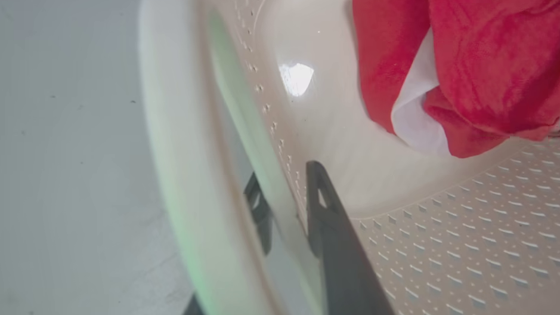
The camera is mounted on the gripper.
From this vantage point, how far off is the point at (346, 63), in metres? 0.238 metres
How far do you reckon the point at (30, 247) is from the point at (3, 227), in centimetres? 2.3 centimetres
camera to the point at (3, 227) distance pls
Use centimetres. 21.4 centimetres
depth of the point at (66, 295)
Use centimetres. 22.9 centimetres
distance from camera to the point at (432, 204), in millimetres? 252 millimetres
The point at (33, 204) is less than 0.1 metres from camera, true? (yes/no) no
